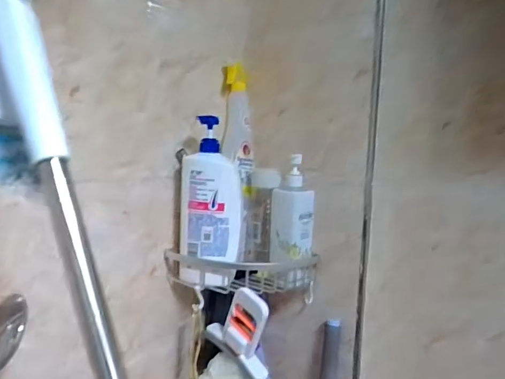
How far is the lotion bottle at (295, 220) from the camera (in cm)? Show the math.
Opposite edges: (296, 153), (288, 287)
Actual size ≈ 24.4 cm
Apparent size = sqrt((296 - 288)^2 + (287 - 153)^2) = 134 px
Focal length ≈ 430 px
Distance from the camera = focal length * actual size / apparent size = 430 * 24.4 / 134 = 78.3 cm
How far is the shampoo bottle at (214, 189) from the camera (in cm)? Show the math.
Opposite edges: (212, 115), (209, 284)
Actual size ≈ 29.4 cm
Apparent size = sqrt((212 - 209)^2 + (284 - 115)^2) = 169 px
Distance from the camera = focal length * actual size / apparent size = 430 * 29.4 / 169 = 74.8 cm
